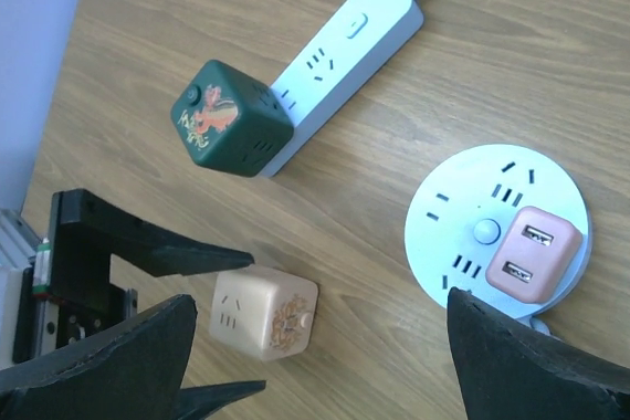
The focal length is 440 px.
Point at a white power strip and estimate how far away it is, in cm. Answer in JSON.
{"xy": [380, 17], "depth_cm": 28.7}
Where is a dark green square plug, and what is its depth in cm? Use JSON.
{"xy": [233, 126], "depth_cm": 28.0}
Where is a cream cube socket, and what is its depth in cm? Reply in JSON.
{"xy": [262, 304], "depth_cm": 29.8}
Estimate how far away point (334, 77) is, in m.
0.31
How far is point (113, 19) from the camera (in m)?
0.51
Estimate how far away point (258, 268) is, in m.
0.34
